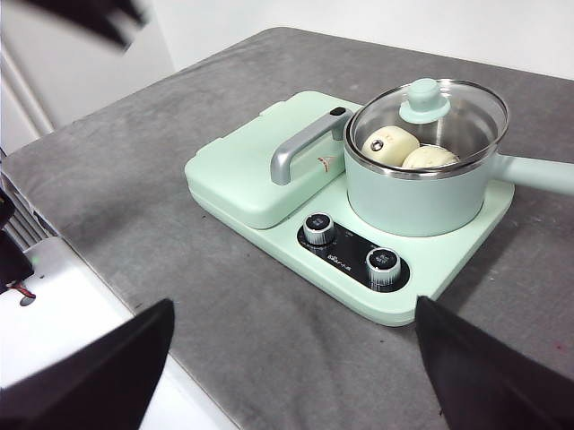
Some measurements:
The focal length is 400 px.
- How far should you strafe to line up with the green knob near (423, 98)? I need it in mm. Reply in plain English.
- The left/right displacement of the green knob near (423, 98) relative to the tool tip is 122 millimeters right.
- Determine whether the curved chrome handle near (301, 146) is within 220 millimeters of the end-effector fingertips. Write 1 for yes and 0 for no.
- 0
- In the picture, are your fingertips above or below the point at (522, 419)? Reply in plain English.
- The fingertips appear above the point at (522, 419) in the picture.
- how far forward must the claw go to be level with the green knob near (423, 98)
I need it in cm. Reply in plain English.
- Looking down the gripper's axis, the fingertips are behind the green knob near (423, 98) by 29 centimeters.
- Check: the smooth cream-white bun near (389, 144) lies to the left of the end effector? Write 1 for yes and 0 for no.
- 0
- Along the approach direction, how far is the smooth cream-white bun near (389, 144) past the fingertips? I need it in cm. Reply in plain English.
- The forward offset of the smooth cream-white bun near (389, 144) from the gripper's fingertips along the gripper's pointing direction is 34 centimeters.
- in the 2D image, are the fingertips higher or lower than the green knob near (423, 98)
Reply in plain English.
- In the 2D image, the fingertips appear lower than the green knob near (423, 98).
